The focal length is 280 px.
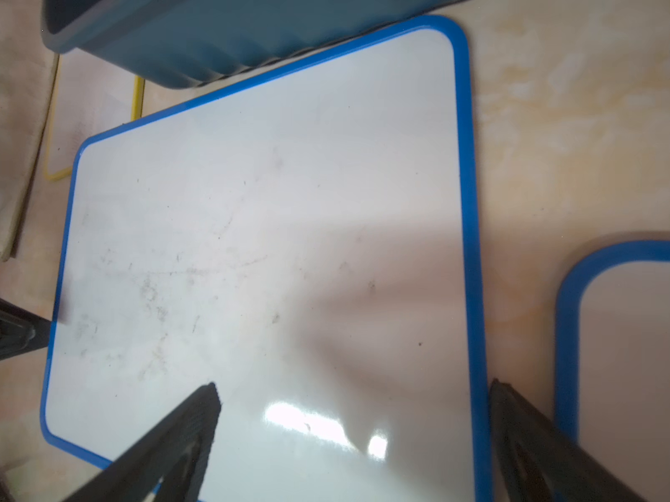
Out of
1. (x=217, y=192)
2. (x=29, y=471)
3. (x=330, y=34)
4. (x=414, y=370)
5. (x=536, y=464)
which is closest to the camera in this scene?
(x=536, y=464)

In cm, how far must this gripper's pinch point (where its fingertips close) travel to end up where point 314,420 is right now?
4.6

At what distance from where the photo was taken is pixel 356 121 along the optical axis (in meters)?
0.133

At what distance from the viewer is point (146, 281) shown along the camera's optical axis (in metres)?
0.210

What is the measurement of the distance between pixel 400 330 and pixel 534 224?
0.201 ft

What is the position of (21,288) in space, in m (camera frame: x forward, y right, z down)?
(0.345, -0.365, 0.040)

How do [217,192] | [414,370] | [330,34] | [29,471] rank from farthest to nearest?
[29,471]
[217,192]
[330,34]
[414,370]

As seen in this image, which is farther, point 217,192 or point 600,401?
point 217,192

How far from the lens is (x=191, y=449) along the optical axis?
0.090m

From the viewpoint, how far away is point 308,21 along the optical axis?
131 mm

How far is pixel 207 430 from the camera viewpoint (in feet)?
0.321

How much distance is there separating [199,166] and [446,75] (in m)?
0.157

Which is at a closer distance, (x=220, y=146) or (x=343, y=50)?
(x=343, y=50)

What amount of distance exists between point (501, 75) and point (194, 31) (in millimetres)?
142

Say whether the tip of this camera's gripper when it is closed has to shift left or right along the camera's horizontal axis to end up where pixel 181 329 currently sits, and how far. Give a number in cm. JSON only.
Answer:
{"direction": "left", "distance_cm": 10.3}

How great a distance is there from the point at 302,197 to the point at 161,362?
0.144 metres

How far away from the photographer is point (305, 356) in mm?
137

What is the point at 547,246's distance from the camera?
0.093 meters

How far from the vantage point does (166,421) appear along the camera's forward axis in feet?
0.272

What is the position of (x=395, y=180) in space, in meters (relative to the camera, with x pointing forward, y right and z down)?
(0.121, 0.027, -0.029)

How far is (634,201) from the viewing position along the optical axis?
8.3 cm

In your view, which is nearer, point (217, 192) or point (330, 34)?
point (330, 34)

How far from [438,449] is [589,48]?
0.143m

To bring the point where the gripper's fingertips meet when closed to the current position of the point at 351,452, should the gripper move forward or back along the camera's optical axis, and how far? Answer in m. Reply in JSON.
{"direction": "forward", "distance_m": 0.026}

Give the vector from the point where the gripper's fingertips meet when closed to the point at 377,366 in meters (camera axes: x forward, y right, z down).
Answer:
(0.024, 0.013, -0.003)

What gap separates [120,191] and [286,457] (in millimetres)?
235

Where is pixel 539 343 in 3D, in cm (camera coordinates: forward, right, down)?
(9.2, 6.9, 2.9)
